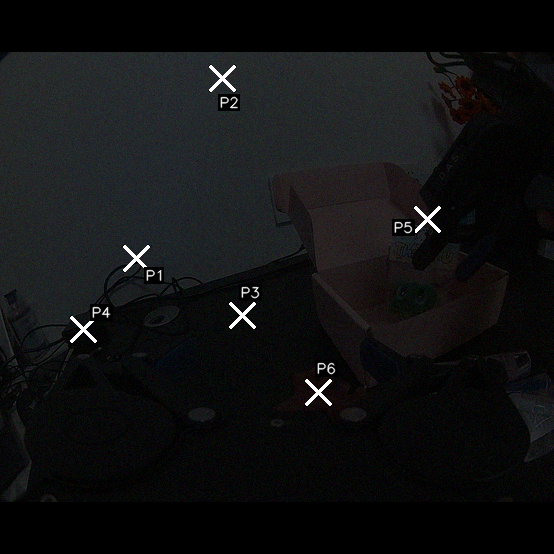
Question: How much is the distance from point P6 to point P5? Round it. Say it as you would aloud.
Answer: twenty-five centimetres

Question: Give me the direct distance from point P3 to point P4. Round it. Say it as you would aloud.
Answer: twenty-four centimetres

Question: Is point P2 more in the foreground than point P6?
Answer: no

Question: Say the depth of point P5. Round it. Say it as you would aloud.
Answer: twenty-nine centimetres

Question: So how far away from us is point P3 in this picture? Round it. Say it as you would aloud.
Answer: thirty-three centimetres

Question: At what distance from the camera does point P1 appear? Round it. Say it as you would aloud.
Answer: forty-two centimetres

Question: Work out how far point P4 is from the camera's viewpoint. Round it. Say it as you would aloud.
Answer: thirty centimetres

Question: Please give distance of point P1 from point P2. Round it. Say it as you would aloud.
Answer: thirty-seven centimetres

